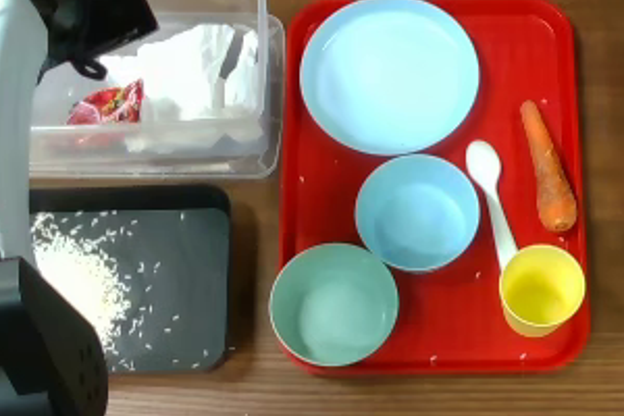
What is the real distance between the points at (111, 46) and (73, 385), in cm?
34.1
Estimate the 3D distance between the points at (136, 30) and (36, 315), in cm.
34.3
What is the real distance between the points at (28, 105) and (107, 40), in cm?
20.4
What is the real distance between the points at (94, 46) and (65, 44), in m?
0.037
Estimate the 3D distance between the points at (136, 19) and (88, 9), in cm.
4.6
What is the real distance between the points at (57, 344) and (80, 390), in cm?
3.5
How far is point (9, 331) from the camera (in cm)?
46.7
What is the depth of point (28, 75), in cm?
55.0
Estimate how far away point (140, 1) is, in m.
0.754
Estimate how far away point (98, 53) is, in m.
0.741
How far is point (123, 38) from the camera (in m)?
0.735
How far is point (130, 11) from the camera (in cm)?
73.4
